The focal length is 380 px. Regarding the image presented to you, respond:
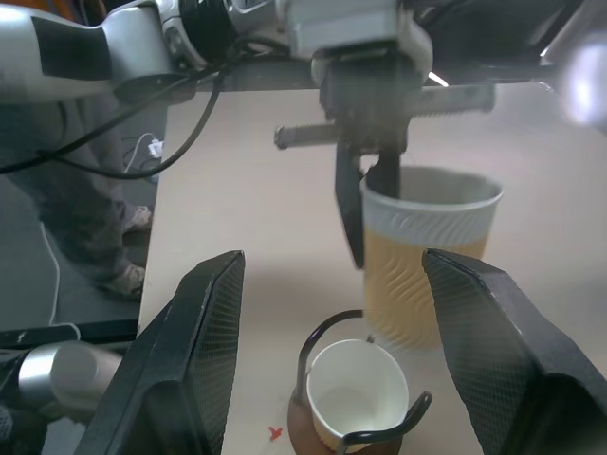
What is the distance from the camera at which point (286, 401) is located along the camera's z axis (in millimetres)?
342

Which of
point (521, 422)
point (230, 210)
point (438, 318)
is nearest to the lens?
point (521, 422)

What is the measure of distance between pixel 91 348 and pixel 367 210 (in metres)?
0.426

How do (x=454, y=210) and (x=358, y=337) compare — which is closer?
(x=454, y=210)

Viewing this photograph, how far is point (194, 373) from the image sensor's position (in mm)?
62

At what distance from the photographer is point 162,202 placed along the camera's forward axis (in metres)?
0.511

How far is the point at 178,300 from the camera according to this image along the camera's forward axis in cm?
7.2

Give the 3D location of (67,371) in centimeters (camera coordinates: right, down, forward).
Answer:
(-26.1, 16.2, 41.9)

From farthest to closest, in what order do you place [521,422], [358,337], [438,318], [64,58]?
[358,337]
[64,58]
[438,318]
[521,422]

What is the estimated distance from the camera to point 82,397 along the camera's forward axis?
1.344ft

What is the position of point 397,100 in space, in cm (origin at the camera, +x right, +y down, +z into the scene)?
(4.5, -5.8, 17.0)

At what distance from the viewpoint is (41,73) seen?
0.265 metres

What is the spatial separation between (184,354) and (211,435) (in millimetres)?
18

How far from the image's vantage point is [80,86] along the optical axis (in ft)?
0.937

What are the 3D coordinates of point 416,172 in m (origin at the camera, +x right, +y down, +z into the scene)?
(0.065, -0.031, 0.204)

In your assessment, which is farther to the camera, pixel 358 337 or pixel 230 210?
pixel 230 210

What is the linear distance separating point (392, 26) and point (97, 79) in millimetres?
250

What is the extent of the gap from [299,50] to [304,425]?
306mm

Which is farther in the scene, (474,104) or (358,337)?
(358,337)

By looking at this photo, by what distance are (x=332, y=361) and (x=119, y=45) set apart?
0.298m

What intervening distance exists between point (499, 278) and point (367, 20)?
10.2 cm

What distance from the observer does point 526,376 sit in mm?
61

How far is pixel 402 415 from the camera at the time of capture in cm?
24.3
